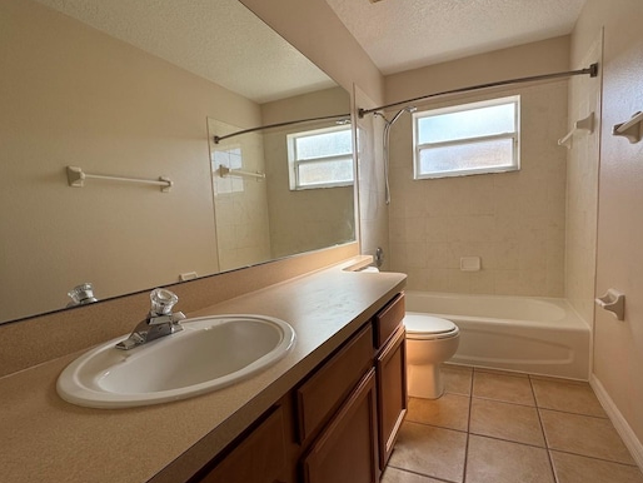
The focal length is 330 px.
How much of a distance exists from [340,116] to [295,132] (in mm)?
537

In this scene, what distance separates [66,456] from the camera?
46 cm

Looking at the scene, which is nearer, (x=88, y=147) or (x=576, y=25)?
(x=88, y=147)

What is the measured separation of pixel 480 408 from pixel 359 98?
2193 mm

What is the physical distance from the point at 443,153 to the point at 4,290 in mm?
2913

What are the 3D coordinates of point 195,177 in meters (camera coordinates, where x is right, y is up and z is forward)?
(-0.42, 0.22, 1.18)

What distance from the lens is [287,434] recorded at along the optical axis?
69cm

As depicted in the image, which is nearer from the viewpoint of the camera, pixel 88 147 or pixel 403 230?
pixel 88 147

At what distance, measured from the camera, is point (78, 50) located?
0.86 meters

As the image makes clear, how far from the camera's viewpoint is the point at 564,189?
2.45 m

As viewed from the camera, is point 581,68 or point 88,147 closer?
point 88,147

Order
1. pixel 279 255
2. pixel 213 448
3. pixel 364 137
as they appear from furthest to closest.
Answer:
1. pixel 364 137
2. pixel 279 255
3. pixel 213 448

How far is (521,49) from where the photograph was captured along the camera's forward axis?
2.50 meters

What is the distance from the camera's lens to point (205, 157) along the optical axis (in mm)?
1229

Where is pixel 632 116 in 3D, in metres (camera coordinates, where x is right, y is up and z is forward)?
(1.34, 0.53, 1.33)

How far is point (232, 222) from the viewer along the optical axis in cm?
135

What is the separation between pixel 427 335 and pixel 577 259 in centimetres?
131

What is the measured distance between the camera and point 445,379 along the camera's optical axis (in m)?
2.10

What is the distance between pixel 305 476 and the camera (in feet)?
2.42

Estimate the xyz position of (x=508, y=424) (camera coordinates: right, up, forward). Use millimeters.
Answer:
(967, -944, 1605)

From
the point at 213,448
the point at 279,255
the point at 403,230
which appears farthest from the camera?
the point at 403,230

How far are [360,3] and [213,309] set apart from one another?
1.98m

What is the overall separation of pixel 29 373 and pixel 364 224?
2046 mm
